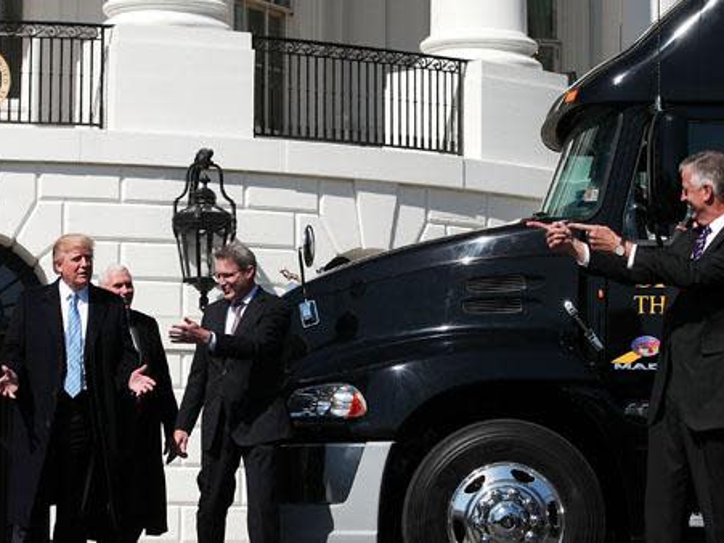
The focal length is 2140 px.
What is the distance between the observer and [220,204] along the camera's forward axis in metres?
20.5

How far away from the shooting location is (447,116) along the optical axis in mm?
22230

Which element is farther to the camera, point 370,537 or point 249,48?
point 249,48

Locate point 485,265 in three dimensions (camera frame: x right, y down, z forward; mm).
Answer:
(722, -33, 12489)

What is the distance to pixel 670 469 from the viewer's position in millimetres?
10836

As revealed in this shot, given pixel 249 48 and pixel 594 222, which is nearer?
pixel 594 222

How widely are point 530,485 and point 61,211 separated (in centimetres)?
929

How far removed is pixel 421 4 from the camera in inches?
1017

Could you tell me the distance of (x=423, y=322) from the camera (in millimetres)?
12491

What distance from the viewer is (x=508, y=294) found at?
12457 millimetres

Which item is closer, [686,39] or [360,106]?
[686,39]

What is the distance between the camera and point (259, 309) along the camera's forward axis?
12.5m

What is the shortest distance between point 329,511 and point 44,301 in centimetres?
200

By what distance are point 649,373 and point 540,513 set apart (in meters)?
1.05

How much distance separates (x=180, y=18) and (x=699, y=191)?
10467 millimetres

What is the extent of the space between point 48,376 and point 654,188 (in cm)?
353

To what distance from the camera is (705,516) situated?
1074cm

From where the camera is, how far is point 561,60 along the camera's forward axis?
2703cm

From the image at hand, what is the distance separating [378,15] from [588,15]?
3.04 meters

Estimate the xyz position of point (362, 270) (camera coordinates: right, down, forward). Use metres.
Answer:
(0.00, 0.00, 12.73)

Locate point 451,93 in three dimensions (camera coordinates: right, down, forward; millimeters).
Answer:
(937, -1849, 22293)
